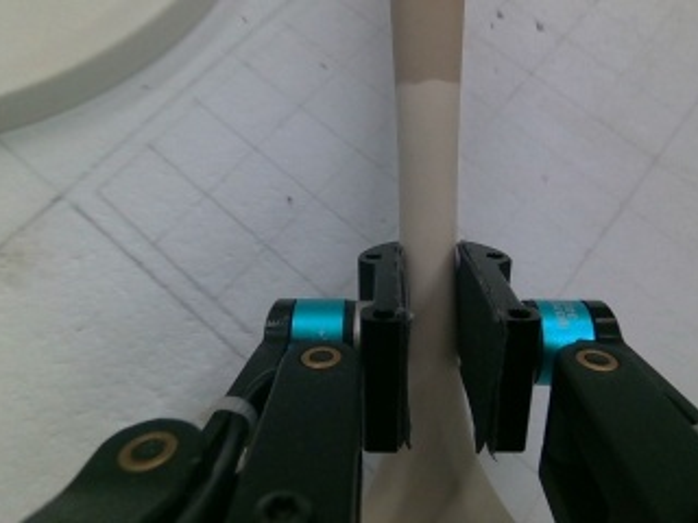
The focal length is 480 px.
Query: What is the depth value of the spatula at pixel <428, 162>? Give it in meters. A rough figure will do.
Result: 0.10 meters, roughly.
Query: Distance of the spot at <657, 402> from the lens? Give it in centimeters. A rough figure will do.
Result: I'd estimate 6 centimeters.
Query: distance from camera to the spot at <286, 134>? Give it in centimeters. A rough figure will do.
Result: The spot at <286, 134> sits about 15 centimeters away.
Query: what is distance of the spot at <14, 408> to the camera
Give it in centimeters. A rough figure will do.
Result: It's 12 centimeters away.
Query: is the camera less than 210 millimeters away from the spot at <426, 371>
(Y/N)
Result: Y.
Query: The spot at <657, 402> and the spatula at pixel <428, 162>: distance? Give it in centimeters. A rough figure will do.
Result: Roughly 6 centimeters in a straight line.
